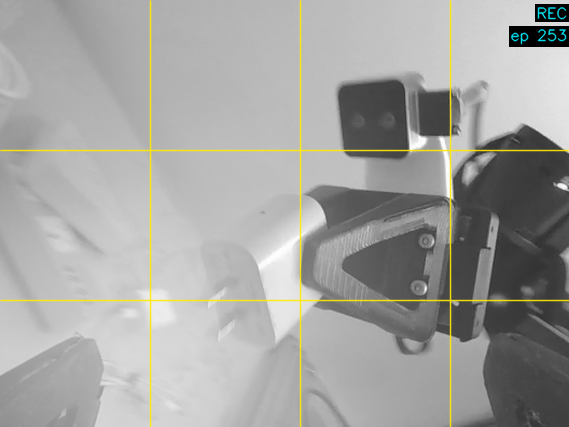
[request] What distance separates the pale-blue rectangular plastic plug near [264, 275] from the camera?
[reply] roughly 0.138 meters
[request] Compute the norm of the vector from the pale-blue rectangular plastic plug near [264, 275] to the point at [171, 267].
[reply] roughly 0.436 meters
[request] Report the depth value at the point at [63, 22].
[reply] roughly 0.600 meters
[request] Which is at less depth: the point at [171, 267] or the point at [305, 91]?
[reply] the point at [171, 267]
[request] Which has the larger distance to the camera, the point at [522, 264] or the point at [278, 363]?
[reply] the point at [278, 363]
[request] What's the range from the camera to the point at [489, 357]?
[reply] roughly 0.093 meters
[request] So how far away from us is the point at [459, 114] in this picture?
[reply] roughly 0.213 meters
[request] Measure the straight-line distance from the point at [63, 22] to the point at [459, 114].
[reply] roughly 0.606 meters
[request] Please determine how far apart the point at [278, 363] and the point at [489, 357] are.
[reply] roughly 0.618 meters
